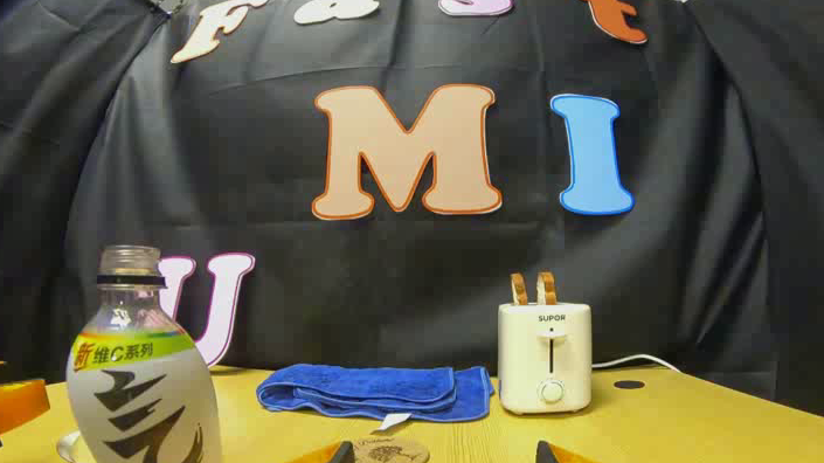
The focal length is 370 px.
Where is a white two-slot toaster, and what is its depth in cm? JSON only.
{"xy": [544, 357], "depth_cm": 42.3}
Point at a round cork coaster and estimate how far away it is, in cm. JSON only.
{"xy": [390, 455], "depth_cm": 31.8}
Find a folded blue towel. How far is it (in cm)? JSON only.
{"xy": [371, 391], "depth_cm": 48.0}
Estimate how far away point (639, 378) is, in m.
0.563
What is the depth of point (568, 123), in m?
0.649
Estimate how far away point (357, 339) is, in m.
0.666
